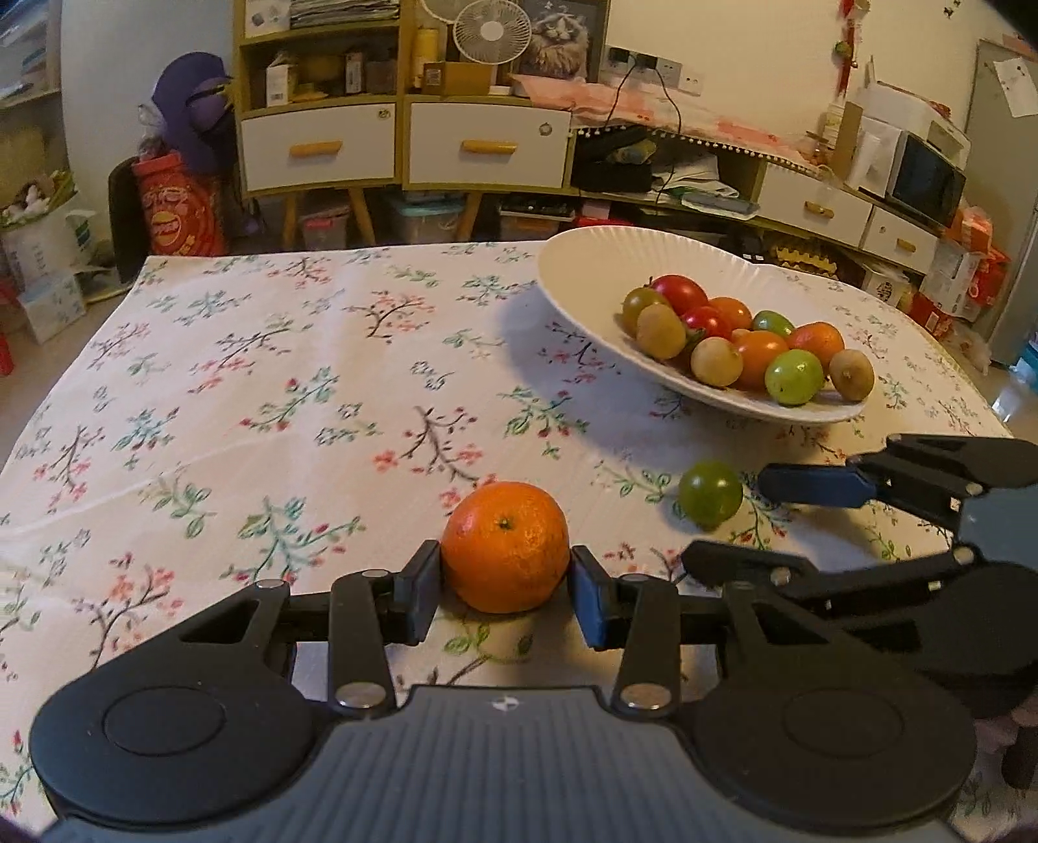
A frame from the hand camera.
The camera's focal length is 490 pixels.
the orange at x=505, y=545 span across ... 3.8cm
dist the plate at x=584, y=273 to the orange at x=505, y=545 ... 20.6cm
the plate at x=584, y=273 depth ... 28.2cm
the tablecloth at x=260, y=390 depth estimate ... 22.4cm
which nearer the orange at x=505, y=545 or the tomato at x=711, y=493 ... the orange
